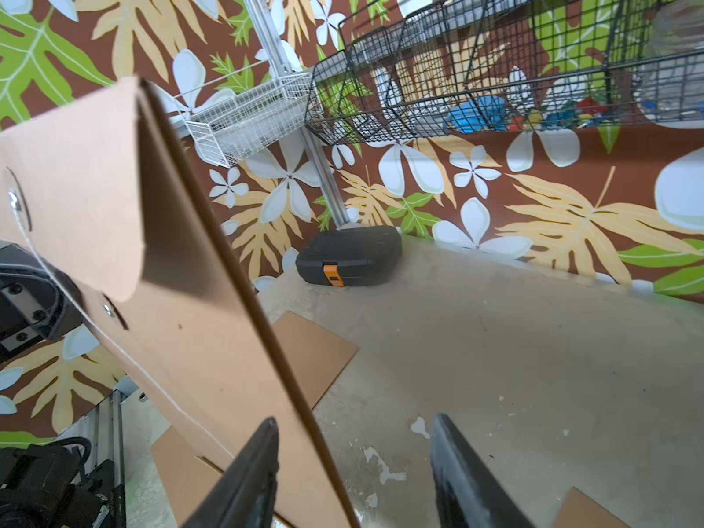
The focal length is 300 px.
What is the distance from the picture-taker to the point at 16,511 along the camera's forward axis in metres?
0.37

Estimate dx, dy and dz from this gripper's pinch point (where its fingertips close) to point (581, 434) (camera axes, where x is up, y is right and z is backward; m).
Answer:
(-0.127, 0.255, -0.234)

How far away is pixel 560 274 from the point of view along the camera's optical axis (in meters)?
0.50

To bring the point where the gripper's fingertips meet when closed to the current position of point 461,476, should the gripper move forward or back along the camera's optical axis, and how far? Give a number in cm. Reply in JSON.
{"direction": "back", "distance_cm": 2.5}

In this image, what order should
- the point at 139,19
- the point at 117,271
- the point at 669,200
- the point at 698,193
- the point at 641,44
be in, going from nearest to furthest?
the point at 117,271 < the point at 641,44 < the point at 698,193 < the point at 669,200 < the point at 139,19

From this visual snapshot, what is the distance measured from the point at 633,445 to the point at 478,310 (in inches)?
9.34

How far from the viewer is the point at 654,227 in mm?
392

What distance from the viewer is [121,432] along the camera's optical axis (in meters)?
0.60

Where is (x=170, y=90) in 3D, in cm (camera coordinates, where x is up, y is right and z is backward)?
(35.2, -39.7, -64.8)

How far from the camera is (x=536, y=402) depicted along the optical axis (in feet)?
1.22

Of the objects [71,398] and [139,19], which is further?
[71,398]

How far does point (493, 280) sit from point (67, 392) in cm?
92.1

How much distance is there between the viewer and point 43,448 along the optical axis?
0.41 meters

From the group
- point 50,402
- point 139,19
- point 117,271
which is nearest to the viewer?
point 117,271

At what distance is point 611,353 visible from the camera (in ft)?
1.25

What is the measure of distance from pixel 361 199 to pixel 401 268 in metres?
0.29

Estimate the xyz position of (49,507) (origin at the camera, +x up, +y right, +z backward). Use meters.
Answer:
(-0.293, -0.392, -0.385)

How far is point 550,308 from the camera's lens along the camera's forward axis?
0.46 meters

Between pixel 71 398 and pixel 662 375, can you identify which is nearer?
pixel 662 375

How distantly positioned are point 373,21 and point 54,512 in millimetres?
840

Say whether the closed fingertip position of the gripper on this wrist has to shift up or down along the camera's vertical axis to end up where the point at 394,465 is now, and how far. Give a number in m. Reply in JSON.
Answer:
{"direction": "down", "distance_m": 0.187}

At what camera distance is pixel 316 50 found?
2.175 feet

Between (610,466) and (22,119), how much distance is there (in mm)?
972

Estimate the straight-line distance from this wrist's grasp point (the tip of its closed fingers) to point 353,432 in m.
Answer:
0.37

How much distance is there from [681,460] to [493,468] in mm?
171

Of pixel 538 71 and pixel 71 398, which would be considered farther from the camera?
pixel 71 398

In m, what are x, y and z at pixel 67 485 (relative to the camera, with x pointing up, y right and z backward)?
(-0.291, -0.402, -0.420)
